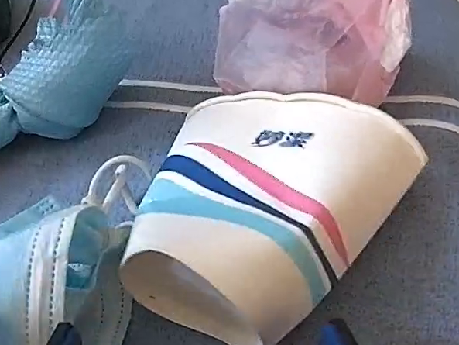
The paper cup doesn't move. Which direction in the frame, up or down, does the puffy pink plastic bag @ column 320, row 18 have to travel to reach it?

down

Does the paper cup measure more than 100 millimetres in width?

No.

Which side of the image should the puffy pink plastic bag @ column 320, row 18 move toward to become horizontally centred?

left

